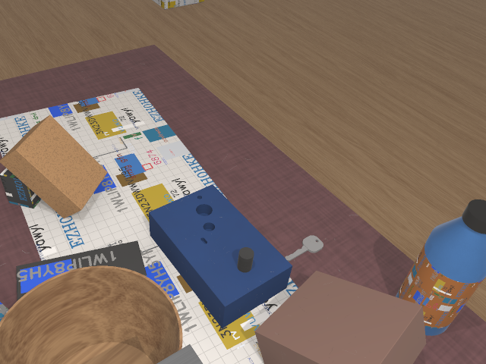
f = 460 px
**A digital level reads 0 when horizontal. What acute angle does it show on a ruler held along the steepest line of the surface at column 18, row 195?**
90°.

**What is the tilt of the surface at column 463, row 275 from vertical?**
0°.

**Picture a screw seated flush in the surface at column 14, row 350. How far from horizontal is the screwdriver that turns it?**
8°.

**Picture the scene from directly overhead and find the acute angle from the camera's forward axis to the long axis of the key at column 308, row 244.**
48°.

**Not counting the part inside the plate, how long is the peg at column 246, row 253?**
2.2 cm.

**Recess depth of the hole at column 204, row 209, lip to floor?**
1.5 cm.

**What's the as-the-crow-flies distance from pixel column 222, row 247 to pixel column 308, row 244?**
12.1 cm.

